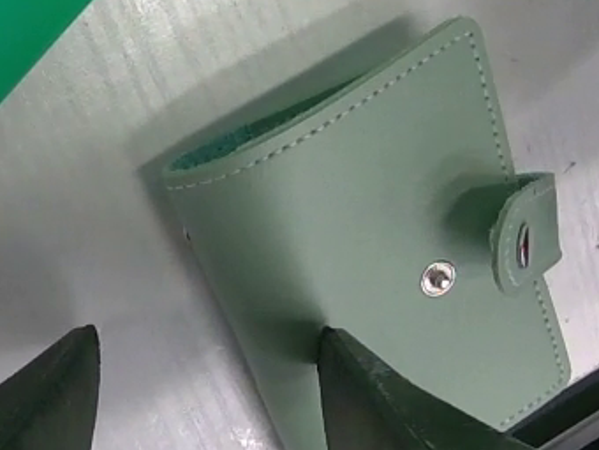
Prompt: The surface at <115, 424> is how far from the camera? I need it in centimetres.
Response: Looks like 16.0 cm.

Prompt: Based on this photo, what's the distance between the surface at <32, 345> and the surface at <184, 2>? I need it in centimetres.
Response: I get 8.0 cm.

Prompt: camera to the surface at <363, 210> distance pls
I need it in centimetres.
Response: I'd say 14.9 cm.

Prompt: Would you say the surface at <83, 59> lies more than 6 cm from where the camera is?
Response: Yes.

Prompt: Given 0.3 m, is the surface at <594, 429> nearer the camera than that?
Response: Yes.

